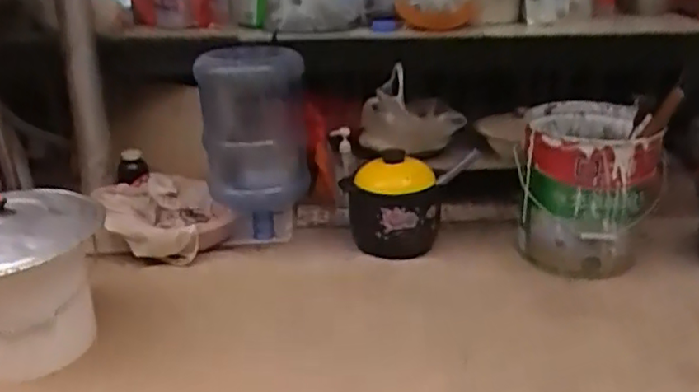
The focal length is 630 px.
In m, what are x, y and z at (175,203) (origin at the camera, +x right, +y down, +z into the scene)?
(-0.479, 0.019, 1.747)

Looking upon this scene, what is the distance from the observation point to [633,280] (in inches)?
54.59

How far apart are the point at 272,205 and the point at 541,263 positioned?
2.238 feet

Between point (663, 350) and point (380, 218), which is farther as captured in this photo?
point (380, 218)

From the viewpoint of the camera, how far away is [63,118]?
1.849 metres

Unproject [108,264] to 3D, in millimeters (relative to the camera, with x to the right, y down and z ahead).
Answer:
(-596, 170, 1564)

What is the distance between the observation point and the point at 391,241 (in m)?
1.507

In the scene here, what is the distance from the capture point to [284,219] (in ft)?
5.545

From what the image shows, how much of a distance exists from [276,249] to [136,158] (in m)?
0.559

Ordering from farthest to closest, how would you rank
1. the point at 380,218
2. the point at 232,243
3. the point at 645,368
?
the point at 232,243 > the point at 380,218 > the point at 645,368

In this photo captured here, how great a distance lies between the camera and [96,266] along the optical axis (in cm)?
158.1

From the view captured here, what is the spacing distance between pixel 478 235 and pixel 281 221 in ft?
1.709

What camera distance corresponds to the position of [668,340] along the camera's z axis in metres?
1.172

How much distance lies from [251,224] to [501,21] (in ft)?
2.925

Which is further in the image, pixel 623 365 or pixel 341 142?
pixel 341 142

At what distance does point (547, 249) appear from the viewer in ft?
4.627

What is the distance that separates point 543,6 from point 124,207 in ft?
3.822

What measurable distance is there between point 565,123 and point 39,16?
1.421 metres

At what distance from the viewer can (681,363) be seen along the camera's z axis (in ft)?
3.676

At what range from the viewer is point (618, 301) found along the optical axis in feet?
4.196

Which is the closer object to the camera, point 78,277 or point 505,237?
point 78,277

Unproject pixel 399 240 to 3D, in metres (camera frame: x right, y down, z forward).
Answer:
(0.118, 0.105, 1.502)

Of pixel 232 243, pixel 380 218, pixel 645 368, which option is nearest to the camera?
pixel 645 368
